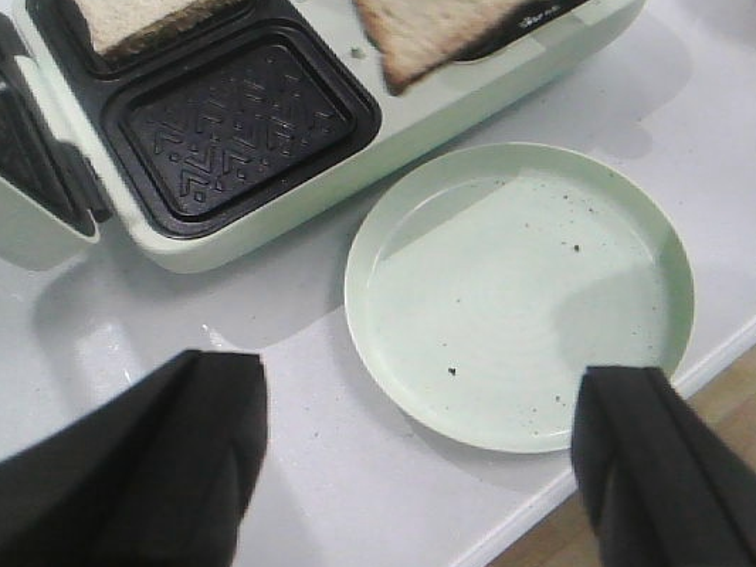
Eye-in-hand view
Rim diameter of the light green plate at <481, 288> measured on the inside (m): 0.17 metres
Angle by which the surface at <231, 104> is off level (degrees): 2°
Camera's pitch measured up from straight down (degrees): 28°
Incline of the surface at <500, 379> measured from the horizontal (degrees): 2°
